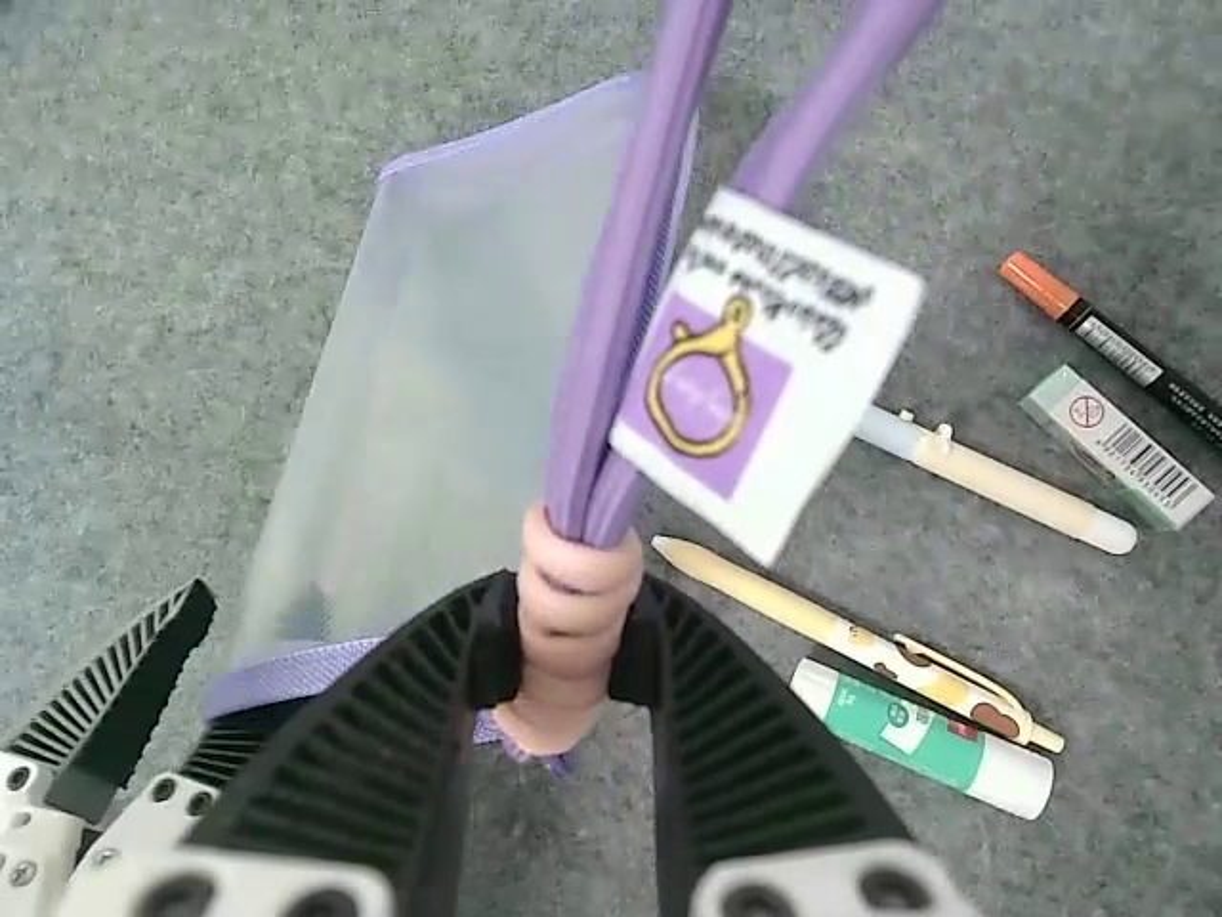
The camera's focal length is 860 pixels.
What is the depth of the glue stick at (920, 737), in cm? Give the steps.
True size: about 1.9 cm
Opposite edges: (907, 769), (932, 711)
Apparent size = sqrt((932 - 907)^2 + (769 - 711)^2) = 63 px
Depth = focal length * true size / apparent size = 860 * 1.9 / 63 = 25.9 cm
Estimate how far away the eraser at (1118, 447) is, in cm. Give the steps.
True size: about 1.9 cm
Opposite edges: (1096, 473), (1138, 426)
Apparent size = sqrt((1138 - 1096)^2 + (473 - 426)^2) = 63 px
Depth = focal length * true size / apparent size = 860 * 1.9 / 63 = 25.9 cm
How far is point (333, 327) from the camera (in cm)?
34.4
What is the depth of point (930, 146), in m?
0.31
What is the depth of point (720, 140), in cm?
32.4
